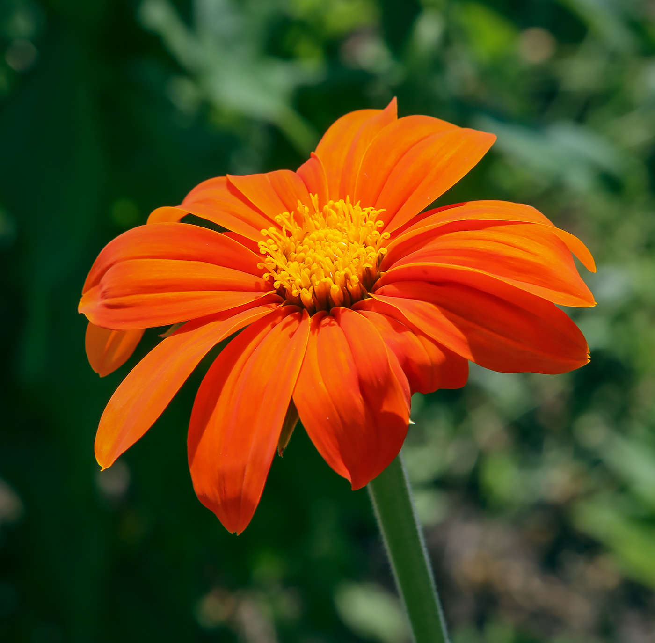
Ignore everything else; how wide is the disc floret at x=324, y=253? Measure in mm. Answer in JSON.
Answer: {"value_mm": 20}
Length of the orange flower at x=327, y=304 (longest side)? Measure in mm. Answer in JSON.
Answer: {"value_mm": 70}
